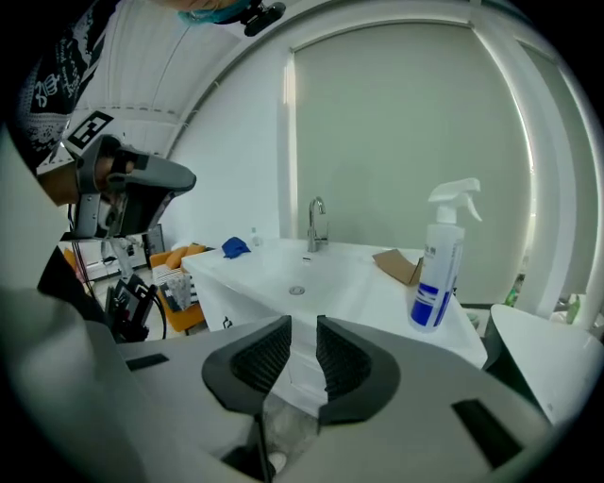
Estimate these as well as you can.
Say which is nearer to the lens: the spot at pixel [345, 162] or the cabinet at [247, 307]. The cabinet at [247, 307]
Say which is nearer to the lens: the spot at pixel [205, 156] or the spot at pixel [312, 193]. The spot at pixel [312, 193]
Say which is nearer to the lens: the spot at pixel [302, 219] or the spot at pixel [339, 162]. The spot at pixel [339, 162]
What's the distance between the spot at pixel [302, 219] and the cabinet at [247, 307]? About 29.9in
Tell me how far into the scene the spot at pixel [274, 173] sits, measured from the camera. About 32.3in
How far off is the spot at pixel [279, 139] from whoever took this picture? About 30.6in
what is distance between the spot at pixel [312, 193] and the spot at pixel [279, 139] About 16.7in
